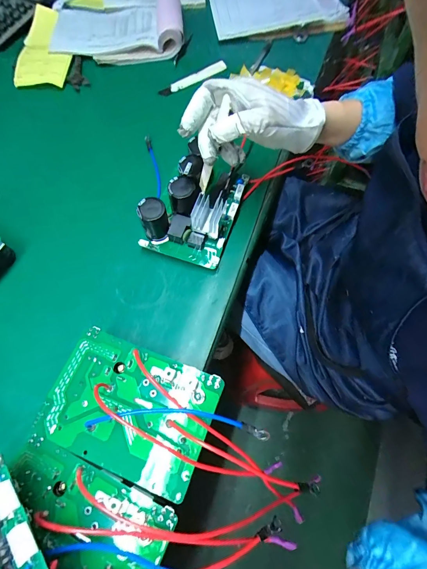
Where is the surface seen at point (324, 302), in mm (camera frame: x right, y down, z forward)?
(167, 27, 454)

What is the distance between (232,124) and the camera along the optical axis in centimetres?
30.5

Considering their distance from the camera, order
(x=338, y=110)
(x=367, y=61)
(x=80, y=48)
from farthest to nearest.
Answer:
(x=367, y=61), (x=80, y=48), (x=338, y=110)

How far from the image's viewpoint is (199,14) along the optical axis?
632 millimetres

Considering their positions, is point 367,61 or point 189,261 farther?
point 367,61

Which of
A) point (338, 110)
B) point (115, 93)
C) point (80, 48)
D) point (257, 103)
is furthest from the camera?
point (115, 93)

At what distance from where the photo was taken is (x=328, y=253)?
0.465 m

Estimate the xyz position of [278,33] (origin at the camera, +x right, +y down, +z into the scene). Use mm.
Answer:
(124, -482, 579)

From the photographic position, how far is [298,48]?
0.570 meters

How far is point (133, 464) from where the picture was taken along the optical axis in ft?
0.902

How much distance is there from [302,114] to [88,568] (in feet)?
1.530

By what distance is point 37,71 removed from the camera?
0.564 metres

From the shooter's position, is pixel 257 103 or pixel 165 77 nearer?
pixel 257 103

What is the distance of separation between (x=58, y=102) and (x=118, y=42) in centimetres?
16.4

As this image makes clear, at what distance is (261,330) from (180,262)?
0.602ft

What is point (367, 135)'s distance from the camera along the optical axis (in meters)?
0.380

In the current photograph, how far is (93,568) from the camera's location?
246 mm

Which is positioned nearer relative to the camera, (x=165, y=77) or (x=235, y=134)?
(x=235, y=134)

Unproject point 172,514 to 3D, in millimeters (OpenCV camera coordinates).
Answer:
(-35, 197, 259)

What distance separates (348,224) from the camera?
1.559ft

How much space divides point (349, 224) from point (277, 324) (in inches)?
7.63

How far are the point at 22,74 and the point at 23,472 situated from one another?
0.679 m

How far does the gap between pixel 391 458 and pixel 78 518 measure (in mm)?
1066
